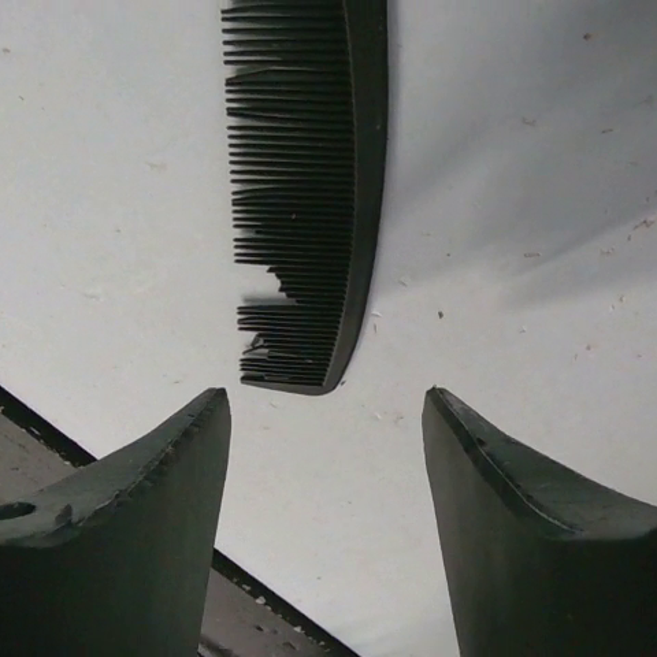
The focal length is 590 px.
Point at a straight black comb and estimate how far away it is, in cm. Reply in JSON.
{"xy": [304, 44], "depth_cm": 12.2}
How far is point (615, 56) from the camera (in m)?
0.124
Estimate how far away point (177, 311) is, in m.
0.166
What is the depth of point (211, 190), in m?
0.143
